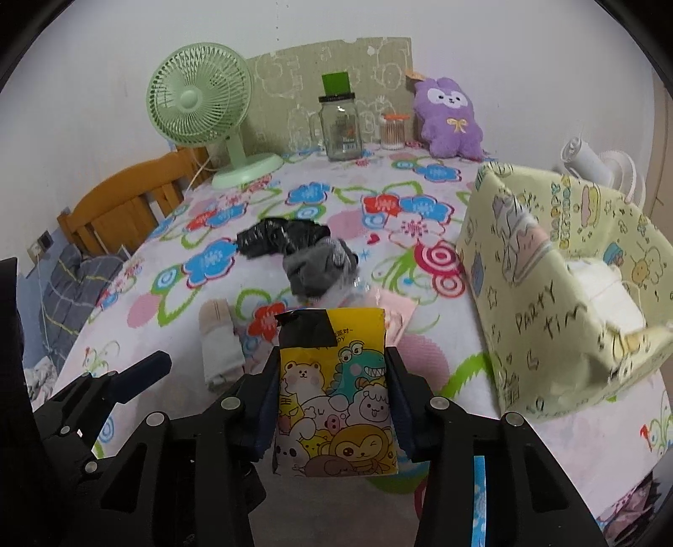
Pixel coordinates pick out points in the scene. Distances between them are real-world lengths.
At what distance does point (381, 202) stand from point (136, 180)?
30.55 inches

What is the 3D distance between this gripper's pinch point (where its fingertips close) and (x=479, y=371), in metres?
0.100

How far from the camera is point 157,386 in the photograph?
0.566 feet

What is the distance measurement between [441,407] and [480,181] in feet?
0.488

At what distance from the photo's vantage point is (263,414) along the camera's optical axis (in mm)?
75

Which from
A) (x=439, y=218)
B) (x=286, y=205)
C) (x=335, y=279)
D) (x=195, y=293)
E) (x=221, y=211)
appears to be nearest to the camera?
(x=335, y=279)

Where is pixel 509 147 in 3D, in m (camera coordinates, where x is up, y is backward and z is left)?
(0.385, -0.512, -0.479)

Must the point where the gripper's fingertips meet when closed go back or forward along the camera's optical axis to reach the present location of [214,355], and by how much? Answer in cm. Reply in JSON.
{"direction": "forward", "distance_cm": 4.1}

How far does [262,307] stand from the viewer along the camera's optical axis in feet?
0.727

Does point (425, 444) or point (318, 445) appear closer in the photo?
point (425, 444)

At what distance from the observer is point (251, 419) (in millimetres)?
70

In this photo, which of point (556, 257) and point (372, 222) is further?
point (372, 222)

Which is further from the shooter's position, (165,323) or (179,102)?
(179,102)

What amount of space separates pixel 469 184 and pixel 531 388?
1.132ft

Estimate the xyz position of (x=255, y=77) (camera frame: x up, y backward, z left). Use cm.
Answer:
(50.8, -45.0, 18.9)

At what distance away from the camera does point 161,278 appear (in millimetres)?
284

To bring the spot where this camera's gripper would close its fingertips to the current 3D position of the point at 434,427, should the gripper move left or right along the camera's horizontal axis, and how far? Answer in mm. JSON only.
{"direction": "right", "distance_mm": 30}

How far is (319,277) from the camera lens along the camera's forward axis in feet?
0.618

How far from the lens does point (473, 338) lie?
167 millimetres

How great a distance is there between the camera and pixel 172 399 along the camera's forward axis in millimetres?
163

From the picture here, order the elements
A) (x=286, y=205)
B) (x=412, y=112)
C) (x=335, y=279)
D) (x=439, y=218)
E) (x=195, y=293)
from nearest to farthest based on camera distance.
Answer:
(x=335, y=279) < (x=195, y=293) < (x=439, y=218) < (x=286, y=205) < (x=412, y=112)

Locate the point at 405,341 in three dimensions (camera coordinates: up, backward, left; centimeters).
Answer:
(-3.7, -17.7, -5.0)

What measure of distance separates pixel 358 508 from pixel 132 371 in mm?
161

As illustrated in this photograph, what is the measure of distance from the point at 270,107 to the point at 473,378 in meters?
0.668

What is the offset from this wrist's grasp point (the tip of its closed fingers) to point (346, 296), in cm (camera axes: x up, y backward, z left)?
(3.0, -6.9, -0.8)

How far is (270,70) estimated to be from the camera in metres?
0.440
